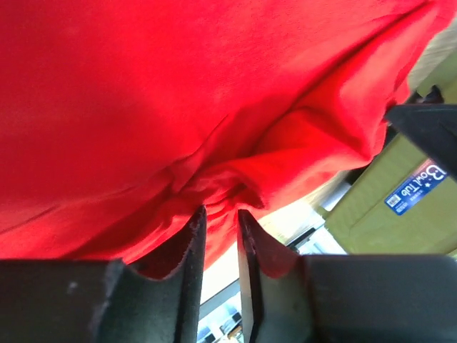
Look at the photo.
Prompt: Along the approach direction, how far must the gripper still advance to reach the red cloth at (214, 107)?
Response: 0.6 cm.

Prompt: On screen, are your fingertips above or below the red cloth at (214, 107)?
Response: Below.

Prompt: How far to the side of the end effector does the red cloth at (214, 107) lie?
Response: Left by 0.2 cm.

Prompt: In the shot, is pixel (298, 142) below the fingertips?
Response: No.

